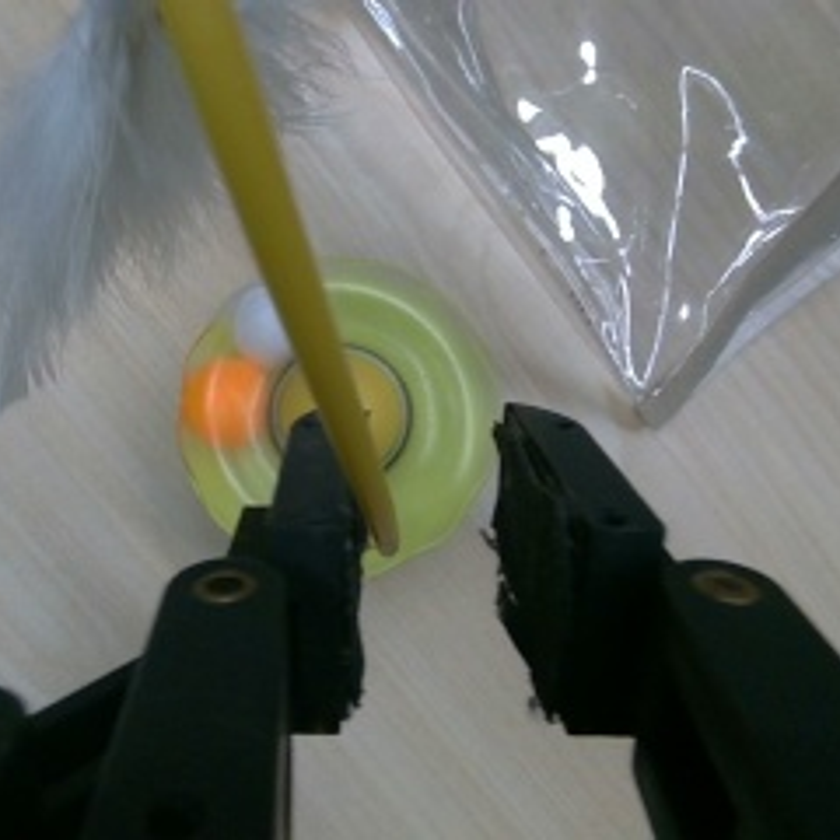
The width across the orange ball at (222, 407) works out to two centimetres.
